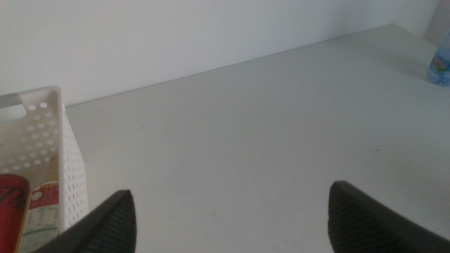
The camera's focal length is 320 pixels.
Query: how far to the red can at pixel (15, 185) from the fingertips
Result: roughly 42.1 centimeters
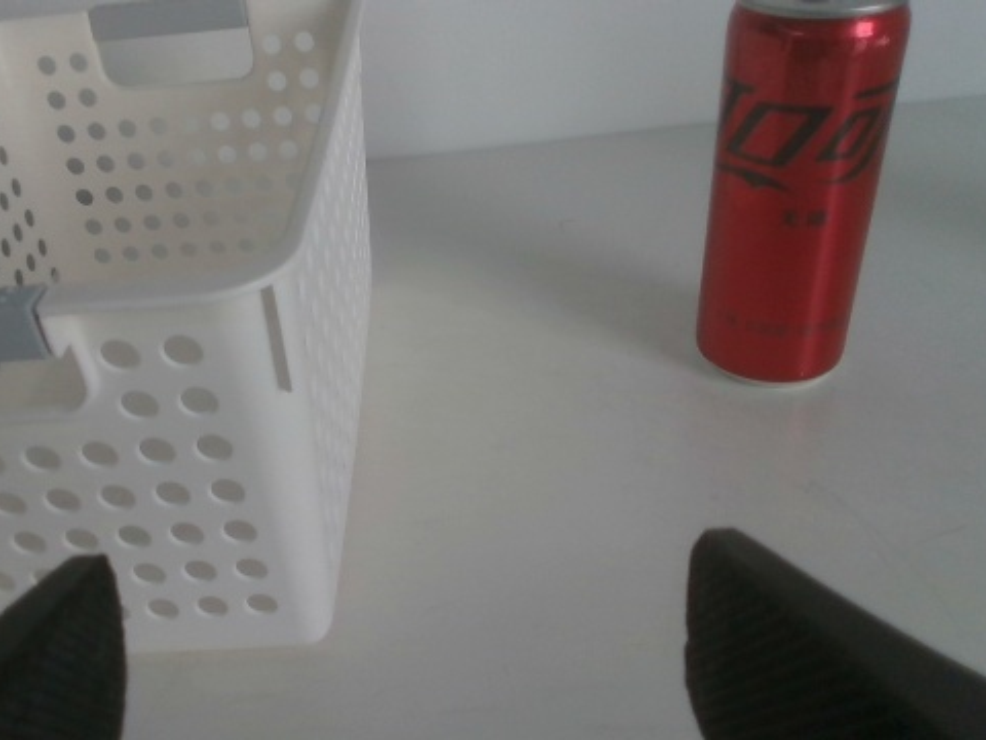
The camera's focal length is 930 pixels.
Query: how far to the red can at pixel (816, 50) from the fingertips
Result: roughly 24.3 centimeters
